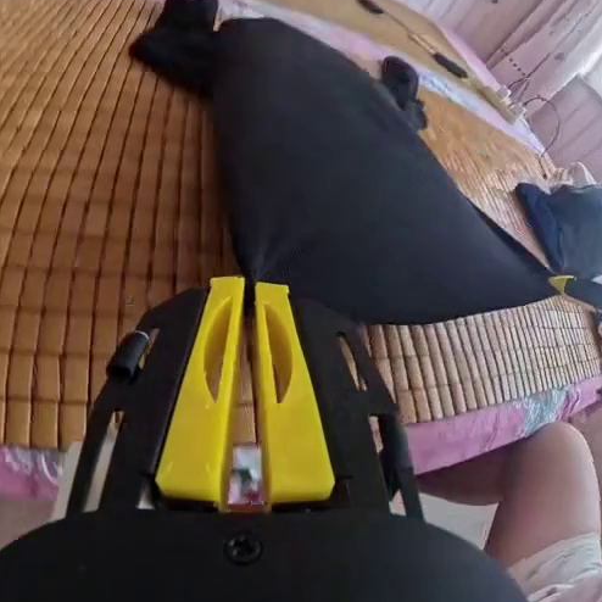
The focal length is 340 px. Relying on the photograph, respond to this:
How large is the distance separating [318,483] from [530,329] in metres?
0.709

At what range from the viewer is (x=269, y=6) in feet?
2.496

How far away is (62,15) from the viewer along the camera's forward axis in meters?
0.433

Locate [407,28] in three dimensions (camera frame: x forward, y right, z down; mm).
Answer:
(1209, 520, -1199)

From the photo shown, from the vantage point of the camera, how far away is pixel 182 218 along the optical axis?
1.203 feet

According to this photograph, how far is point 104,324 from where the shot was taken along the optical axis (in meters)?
0.289

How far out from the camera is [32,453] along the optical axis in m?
0.223

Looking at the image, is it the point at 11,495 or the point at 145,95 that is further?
the point at 145,95

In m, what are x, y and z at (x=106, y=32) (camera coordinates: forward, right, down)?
(0.454, -0.356, -0.511)

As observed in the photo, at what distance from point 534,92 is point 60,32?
239.4 cm

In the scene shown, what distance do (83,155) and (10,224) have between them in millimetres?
129

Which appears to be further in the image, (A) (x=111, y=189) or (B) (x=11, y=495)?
(A) (x=111, y=189)

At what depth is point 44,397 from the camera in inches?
9.45

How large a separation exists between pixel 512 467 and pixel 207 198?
70.3 cm

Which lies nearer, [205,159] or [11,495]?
[11,495]

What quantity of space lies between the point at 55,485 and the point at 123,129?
427 millimetres

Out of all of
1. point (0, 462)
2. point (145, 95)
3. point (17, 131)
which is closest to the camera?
point (0, 462)

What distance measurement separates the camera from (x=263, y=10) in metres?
0.734

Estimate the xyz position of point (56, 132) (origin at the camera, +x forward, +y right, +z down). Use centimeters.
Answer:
(33.8, -31.5, -21.9)

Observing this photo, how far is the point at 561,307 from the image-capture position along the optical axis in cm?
71.4

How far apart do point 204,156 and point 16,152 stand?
25.0 cm

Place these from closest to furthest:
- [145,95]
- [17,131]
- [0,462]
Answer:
[0,462] < [17,131] < [145,95]

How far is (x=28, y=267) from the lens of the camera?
0.272 m
